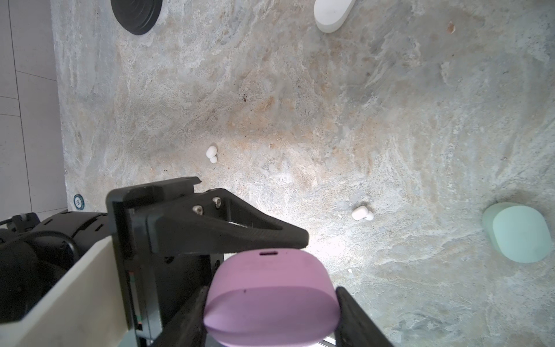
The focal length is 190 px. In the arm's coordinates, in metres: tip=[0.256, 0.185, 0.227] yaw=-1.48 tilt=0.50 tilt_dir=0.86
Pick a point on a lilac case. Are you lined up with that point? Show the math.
Lilac case: pixel (270, 289)
Where the gripper would land: (270, 295)
Offset right in the image ≈ 0.006 m
Offset up in the image ≈ 0.014 m
Image right, in the arm's axes = (cos(yaw), sin(yaw)) = (cos(-1.48), sin(-1.48)) = (0.091, -0.996)
Image up, in the arm's axes = (-sin(yaw), cos(yaw)) = (0.996, 0.091)
Move = offset right · image right + offset up · image up = 0.006 · (0.091, -0.996) + 0.014 · (0.996, 0.091) = (0.014, -0.005) m
Target = tip + move = (0.256, 0.185) + (0.014, -0.005) = (0.270, 0.180) m
Distance to move = √(0.014² + (-0.005)²) = 0.015 m
Lined up (within 0.02 m)? 0.015 < 0.02, so yes
